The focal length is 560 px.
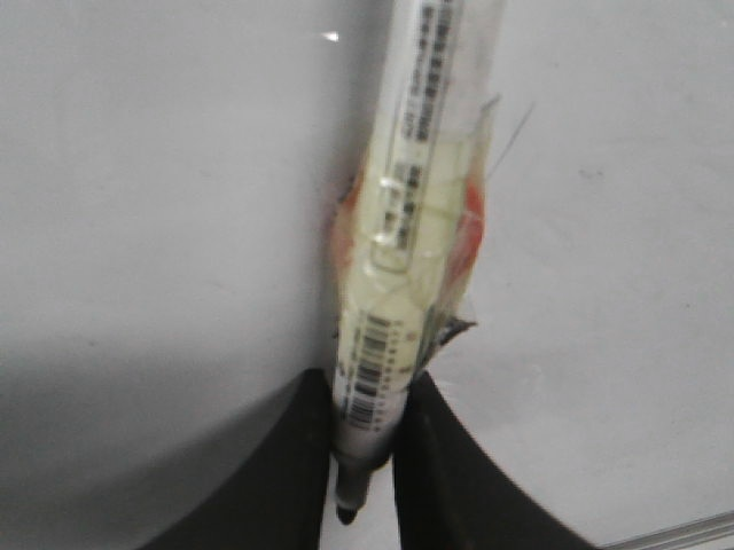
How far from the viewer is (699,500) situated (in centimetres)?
17.2

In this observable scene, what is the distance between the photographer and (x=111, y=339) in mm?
108

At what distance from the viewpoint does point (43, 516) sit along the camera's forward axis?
0.391 feet

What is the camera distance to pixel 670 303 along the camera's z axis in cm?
13.8

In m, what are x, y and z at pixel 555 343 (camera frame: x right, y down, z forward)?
(0.045, 0.022, 0.135)

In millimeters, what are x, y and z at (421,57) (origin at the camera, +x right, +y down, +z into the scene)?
(7, -27, 79)

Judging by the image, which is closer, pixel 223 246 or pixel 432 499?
pixel 432 499

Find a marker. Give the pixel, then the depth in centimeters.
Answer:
(401, 264), 9.1 centimeters

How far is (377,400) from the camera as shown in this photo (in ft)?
0.330

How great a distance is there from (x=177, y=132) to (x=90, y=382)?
2.05 inches

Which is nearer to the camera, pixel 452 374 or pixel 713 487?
pixel 452 374

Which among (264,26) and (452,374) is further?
(452,374)

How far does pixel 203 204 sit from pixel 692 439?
0.482ft

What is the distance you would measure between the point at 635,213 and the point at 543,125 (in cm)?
3.2

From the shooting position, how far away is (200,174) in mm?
99

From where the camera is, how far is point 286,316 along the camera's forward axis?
0.365 ft

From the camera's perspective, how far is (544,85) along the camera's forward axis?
10.9 cm
